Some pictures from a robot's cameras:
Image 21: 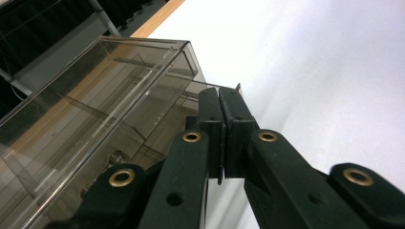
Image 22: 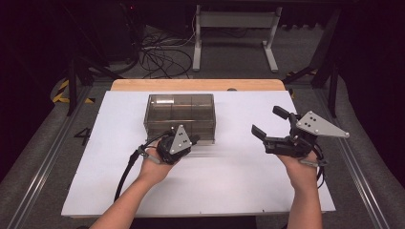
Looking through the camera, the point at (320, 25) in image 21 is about 291 millimeters away.
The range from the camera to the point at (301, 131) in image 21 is 203 millimeters.
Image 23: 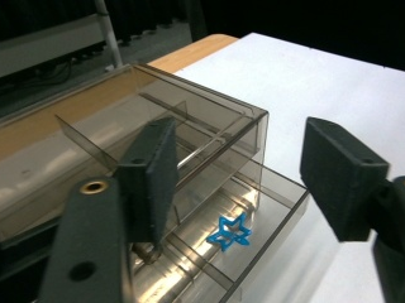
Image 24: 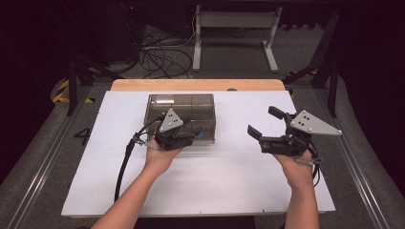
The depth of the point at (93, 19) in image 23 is 1615 millimeters.
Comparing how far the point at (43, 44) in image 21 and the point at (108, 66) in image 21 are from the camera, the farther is the point at (43, 44) in image 21.
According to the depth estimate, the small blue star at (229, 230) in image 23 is 179 millimeters from the camera.
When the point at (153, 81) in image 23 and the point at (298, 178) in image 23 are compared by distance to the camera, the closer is the point at (153, 81) in image 23.
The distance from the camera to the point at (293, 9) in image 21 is 336 millimeters.
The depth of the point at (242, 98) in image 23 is 381 millimeters.
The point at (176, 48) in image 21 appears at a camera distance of 169 millimeters.
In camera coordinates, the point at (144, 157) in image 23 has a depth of 80 millimeters.
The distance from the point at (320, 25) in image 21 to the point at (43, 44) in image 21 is 2058 millimeters.
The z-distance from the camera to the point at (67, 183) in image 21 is 120 millimeters.
